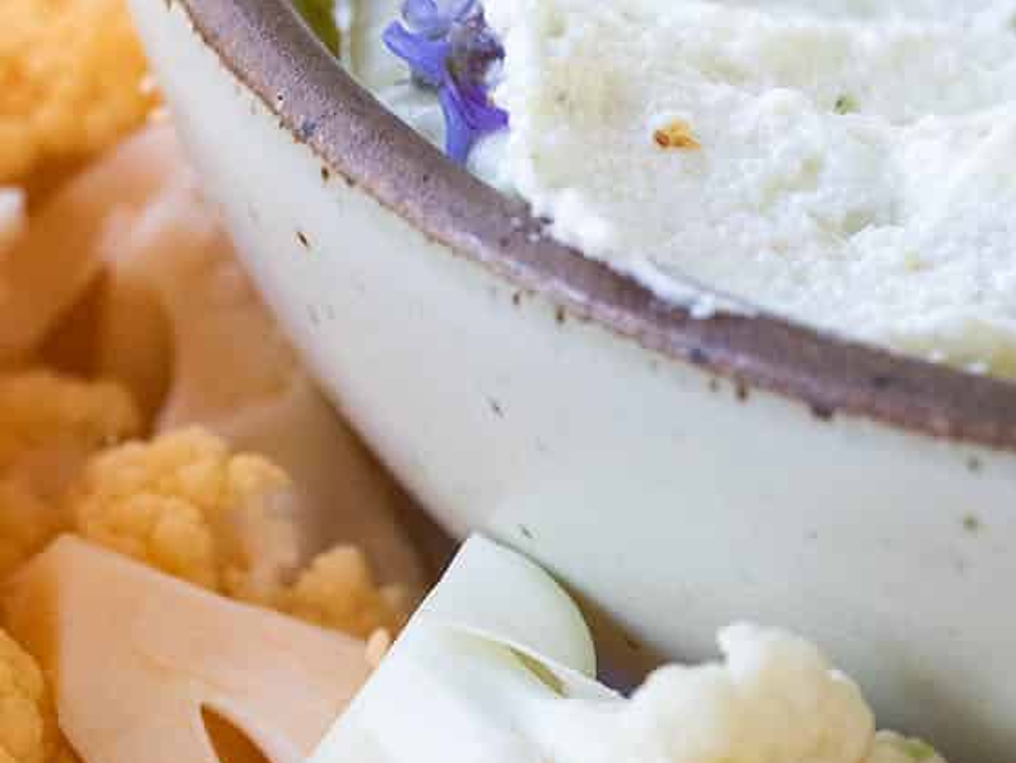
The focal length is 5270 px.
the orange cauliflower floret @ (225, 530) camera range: 271 millimetres.
